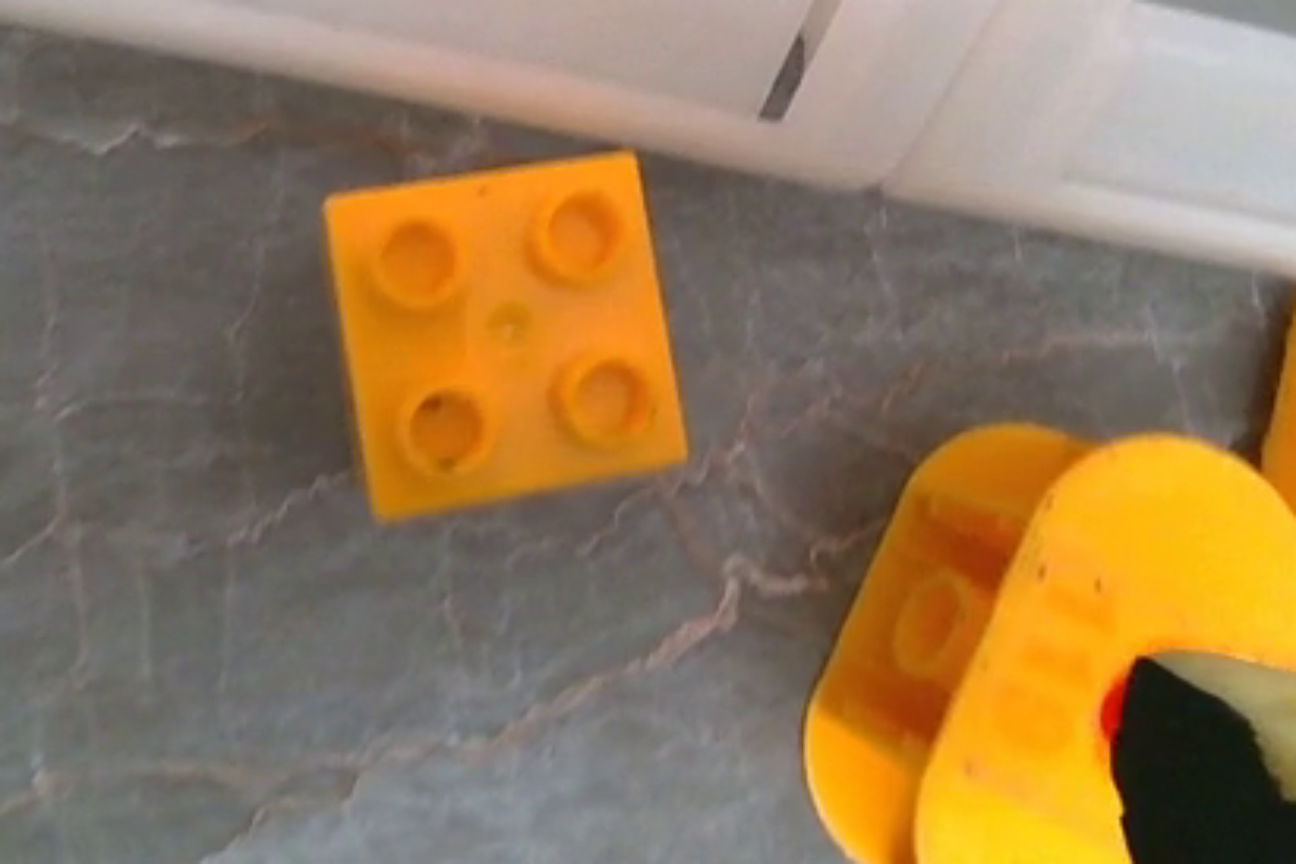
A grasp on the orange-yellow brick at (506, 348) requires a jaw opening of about 0.031 metres.
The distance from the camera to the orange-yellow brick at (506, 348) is 0.120 metres.
